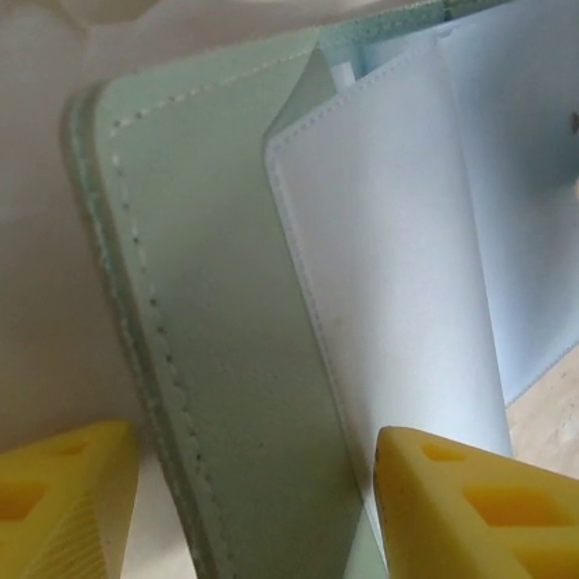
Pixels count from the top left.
Input: How far does the grey-green wallet near 346,248 sit to either side of the jaws?
Output: right by 0.014 metres
Input: If we only count the gripper's forward direction, how far is the grey-green wallet near 346,248 from the fingertips?
Output: 0.010 metres
Input: Determine, in the wrist camera frame, whether the TCP must shift up or down to point straight at the grey-green wallet near 346,248.
Output: up
